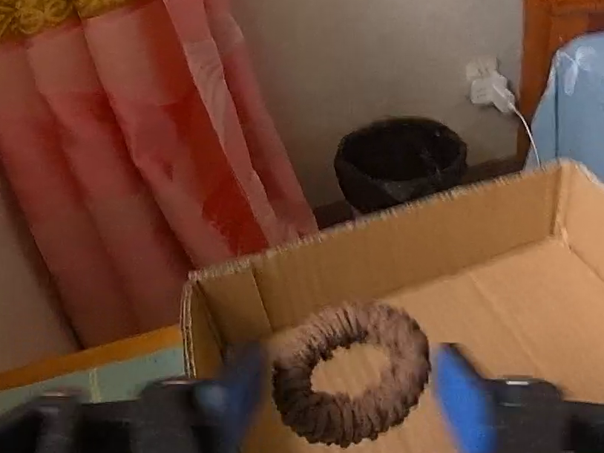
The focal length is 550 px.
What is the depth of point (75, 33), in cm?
50.8
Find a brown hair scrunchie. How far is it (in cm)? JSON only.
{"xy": [319, 416], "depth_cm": 13.8}
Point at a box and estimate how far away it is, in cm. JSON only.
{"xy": [538, 272], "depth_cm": 34.9}
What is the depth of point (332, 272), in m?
0.325
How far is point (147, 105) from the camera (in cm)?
58.2
